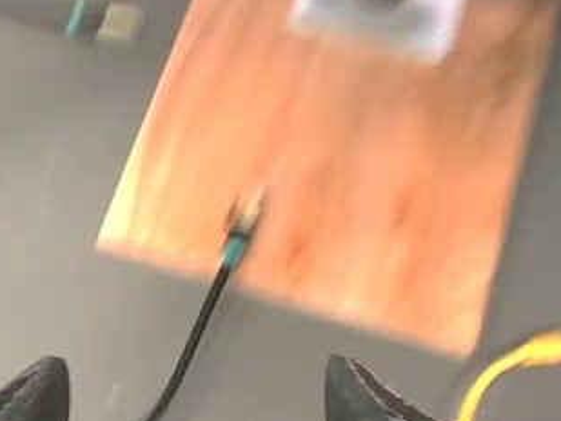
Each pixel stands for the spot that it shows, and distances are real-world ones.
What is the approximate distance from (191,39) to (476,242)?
0.214m

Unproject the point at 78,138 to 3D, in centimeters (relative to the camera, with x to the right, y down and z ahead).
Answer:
(-12.5, -4.5, 43.9)

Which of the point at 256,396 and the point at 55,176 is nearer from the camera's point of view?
the point at 256,396

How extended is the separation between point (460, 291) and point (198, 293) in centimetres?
14.8

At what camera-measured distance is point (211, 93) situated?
444mm

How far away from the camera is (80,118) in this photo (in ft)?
1.455

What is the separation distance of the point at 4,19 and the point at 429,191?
0.295m

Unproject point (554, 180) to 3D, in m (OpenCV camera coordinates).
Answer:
(0.163, -0.017, 0.443)

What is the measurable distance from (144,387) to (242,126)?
0.544 ft

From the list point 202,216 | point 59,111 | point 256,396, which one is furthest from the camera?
point 59,111

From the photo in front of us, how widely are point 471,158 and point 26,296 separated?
0.275 meters

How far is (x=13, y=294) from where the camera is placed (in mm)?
403

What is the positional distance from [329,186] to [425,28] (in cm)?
12.3

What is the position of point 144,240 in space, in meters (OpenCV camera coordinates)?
(-0.079, 0.017, 0.409)

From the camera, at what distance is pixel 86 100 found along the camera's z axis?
44.8cm

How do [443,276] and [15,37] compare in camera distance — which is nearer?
[443,276]

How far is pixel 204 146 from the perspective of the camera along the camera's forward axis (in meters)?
0.431

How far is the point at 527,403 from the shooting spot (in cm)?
39.7

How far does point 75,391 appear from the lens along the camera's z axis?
0.385 meters

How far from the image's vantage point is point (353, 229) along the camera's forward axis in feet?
1.370

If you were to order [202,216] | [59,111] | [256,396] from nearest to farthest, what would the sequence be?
[256,396] < [202,216] < [59,111]

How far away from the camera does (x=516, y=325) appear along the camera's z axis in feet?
1.349

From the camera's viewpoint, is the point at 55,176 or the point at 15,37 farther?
the point at 15,37
